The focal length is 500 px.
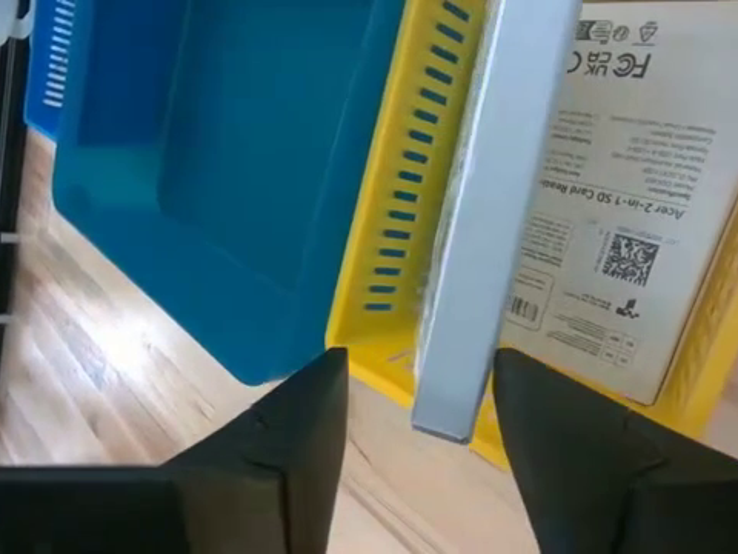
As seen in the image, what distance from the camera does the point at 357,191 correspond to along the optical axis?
0.565ft

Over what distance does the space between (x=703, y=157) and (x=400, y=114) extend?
0.284 ft

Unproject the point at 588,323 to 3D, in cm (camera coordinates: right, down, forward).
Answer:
(6.3, 1.3, 14.2)

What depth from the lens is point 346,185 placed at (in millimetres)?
171

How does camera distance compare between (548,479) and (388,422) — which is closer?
(548,479)

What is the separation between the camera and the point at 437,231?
0.185 metres

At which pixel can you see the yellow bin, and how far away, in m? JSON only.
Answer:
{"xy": [395, 231], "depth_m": 0.178}

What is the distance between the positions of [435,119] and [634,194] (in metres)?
0.070

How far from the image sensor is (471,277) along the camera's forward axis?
0.340ft

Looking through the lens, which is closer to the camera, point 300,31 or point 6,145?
point 300,31

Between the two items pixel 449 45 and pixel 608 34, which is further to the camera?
pixel 449 45

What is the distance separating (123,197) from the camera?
362 mm

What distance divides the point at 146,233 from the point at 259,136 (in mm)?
100

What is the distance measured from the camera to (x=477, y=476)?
20.7 centimetres

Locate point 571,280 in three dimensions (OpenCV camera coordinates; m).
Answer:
(0.059, 0.001, 0.145)

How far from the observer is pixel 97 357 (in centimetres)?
45.7

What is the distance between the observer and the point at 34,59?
39.2cm

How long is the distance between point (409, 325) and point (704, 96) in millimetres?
117

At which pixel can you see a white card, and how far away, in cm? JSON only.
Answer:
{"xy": [643, 183], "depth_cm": 13.3}
